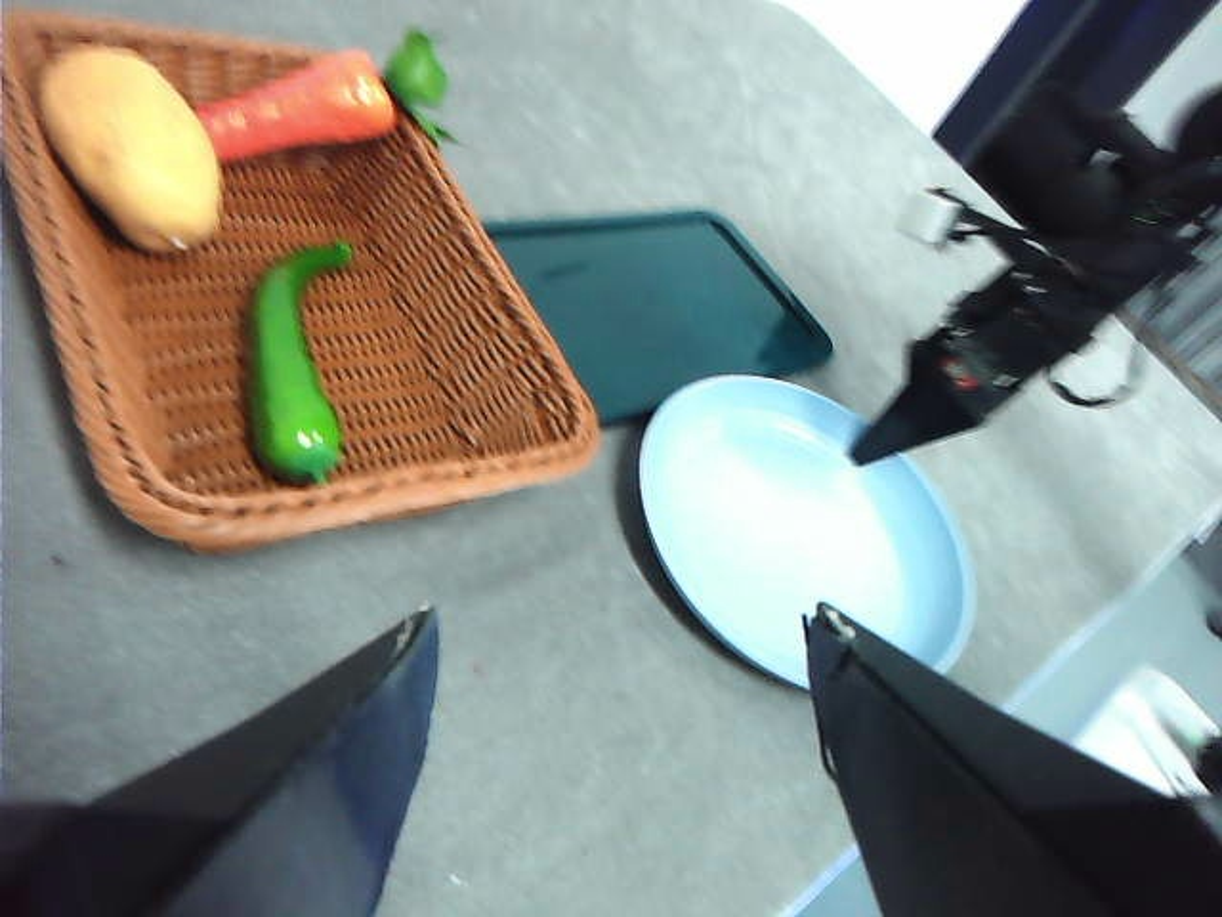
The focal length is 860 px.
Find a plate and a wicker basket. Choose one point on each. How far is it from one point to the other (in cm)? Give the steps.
Plate: pixel (781, 528), depth ≈ 49.6 cm
Wicker basket: pixel (344, 488), depth ≈ 30.5 cm
Offset in the image plane ≈ 19.0 cm
Depth offset = 49.6 − 30.5 = 19.1 cm
Distance = √(offset in the image plane² + depth offset²) = √(19.0² + 19.1²) = 26.9 cm
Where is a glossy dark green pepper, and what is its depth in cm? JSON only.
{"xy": [293, 373], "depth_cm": 35.4}
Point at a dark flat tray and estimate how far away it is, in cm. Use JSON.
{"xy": [650, 304], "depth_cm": 56.9}
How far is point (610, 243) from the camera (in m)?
0.594
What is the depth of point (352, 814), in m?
0.098
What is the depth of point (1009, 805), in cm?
7.8
